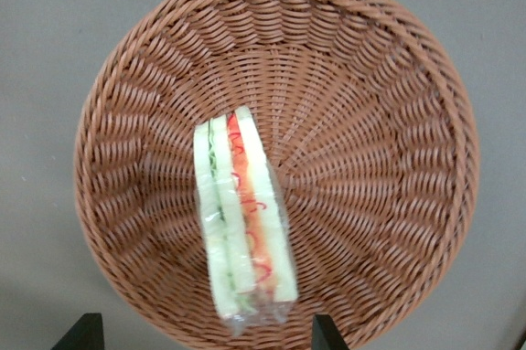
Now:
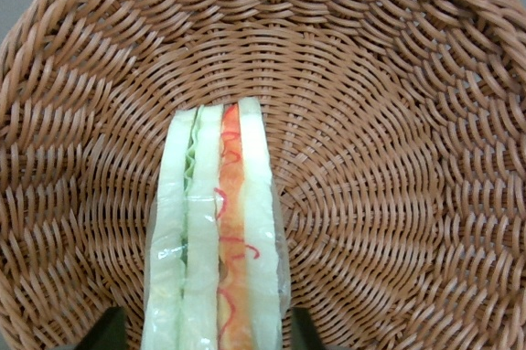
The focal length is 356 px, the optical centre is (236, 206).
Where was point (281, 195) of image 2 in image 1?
[278, 166]
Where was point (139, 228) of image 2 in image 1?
[187, 210]
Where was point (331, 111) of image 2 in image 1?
[300, 101]
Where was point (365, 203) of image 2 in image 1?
[339, 159]
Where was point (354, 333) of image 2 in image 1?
[353, 252]
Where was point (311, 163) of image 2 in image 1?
[294, 140]
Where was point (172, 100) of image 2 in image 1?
[190, 118]
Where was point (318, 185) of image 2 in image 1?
[303, 154]
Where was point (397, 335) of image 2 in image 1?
[384, 247]
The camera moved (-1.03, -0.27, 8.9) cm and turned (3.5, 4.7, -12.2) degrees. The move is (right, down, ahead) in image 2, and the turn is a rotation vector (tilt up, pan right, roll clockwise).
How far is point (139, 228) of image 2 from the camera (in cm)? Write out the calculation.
Same point in image 1: (187, 210)
Lens distortion: small
Without the rotation = (187, 210) rotated by (-3.5, -4.7, 12.2) degrees = (155, 218)
Shift in x = 155 - 139 = 16 px
Pixels from centre = 155 - 236 = -81 px
Depth = (focal length · move right - pixels from centre · move ahead) / shift = (356 · (-1.03) - (-81) · 8.9) / 16 = (-366.68 - (-720.9)) / 16 = 354.22 / 16 = 22.1 cm
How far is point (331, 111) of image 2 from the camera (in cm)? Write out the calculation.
Same point in image 1: (300, 101)
Lens distortion: small
Without the rotation = (300, 101) rotated by (-3.5, -4.7, 12.2) degrees = (288, 138)
Shift in x = 288 - 331 = -43 px
Pixels from centre = 288 - 236 = 52 px
Depth = (focal length · move right - pixels from centre · move ahead) / shift = (356 · (-1.03) - 52 · 8.9) / (-43) = (-366.68 - 462.8) / (-43) = -829.48 / (-43) = 19.3 cm
